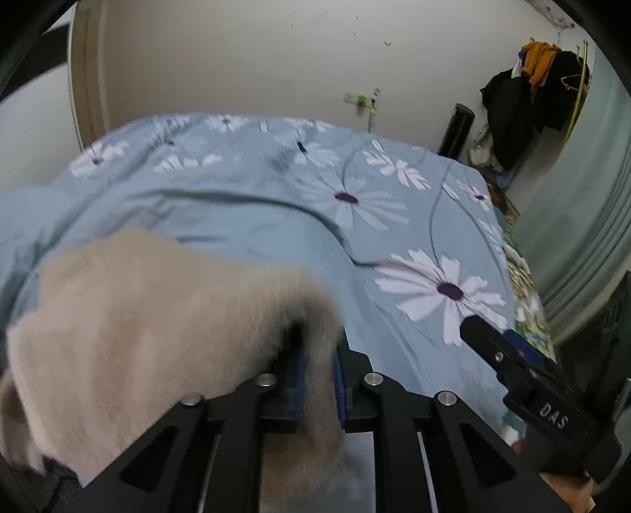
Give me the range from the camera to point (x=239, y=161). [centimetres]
It's 53.2 cm away.
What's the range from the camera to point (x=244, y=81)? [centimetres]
Somewhere near 139.0 cm.
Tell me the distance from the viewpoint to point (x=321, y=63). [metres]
1.216 m from the camera.
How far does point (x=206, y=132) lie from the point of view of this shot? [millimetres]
Depth: 660 mm.
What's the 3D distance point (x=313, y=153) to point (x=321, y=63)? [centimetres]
Roughly 123.6 cm.
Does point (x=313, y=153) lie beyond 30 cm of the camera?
Yes.
